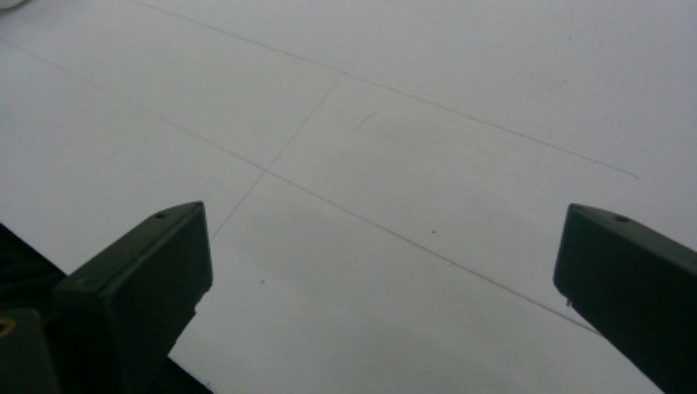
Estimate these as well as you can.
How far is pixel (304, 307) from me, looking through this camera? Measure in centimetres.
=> Pixel (304, 307) lies at roughly 17.9 cm from the camera.
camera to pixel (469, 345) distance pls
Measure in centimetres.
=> The z-distance from the camera to pixel (469, 345) is 16.3 cm.
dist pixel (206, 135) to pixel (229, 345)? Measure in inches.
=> Pixel (206, 135) and pixel (229, 345) are 5.4 in apart.
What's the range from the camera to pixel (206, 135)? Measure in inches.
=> Relative to the camera, pixel (206, 135) sits at a depth of 9.4 in.
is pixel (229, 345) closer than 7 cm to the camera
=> No
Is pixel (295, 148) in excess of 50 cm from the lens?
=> No
